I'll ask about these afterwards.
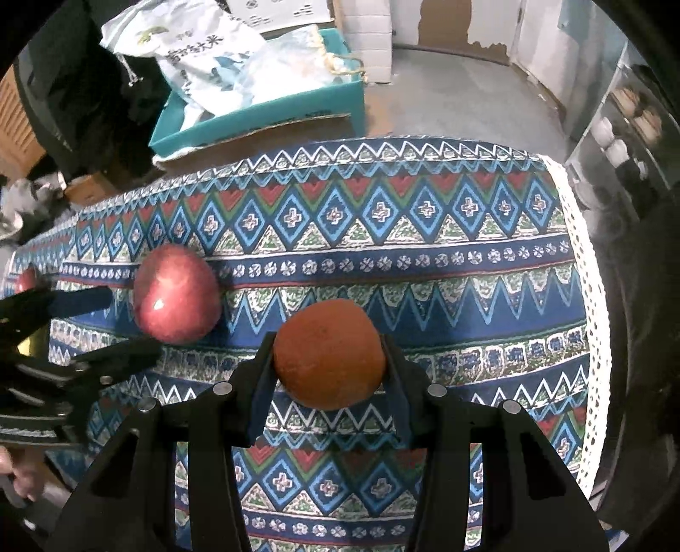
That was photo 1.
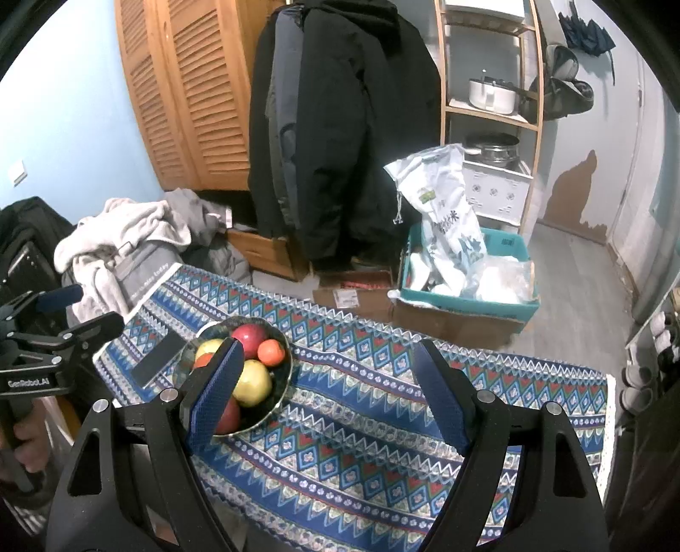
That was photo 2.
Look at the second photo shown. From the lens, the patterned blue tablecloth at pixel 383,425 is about 35.2 cm away.
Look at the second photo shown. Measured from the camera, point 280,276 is 113.9 cm away.
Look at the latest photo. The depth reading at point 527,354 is 71.8 cm.
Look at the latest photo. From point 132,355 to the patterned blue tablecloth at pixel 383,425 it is 58.3 cm.
